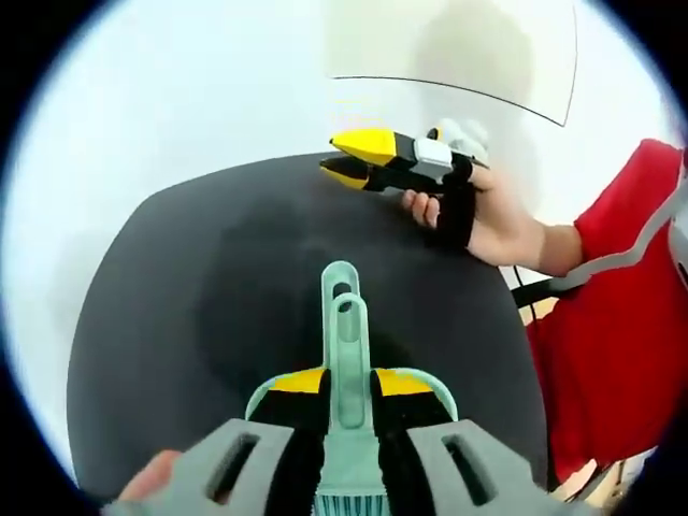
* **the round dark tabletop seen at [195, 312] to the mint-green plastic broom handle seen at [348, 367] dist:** 17.8 centimeters
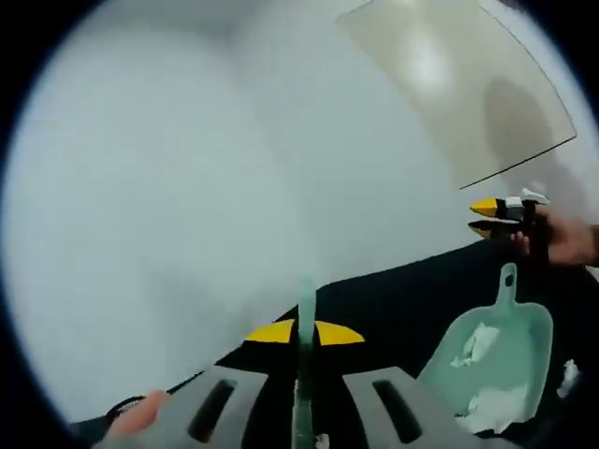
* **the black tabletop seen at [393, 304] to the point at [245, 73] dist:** 108.3 centimeters
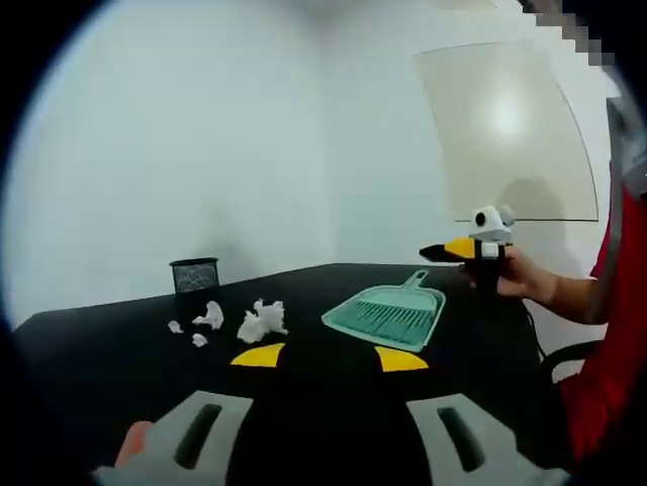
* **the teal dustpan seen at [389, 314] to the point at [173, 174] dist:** 62.6 centimeters
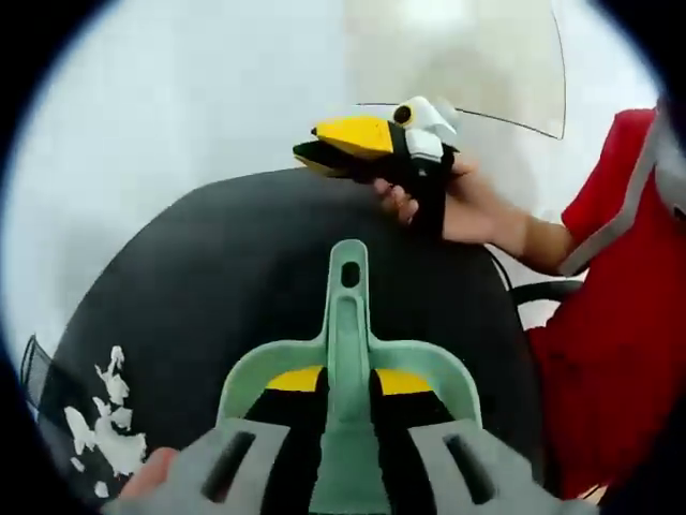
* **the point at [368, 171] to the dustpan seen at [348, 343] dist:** 11.9 centimeters
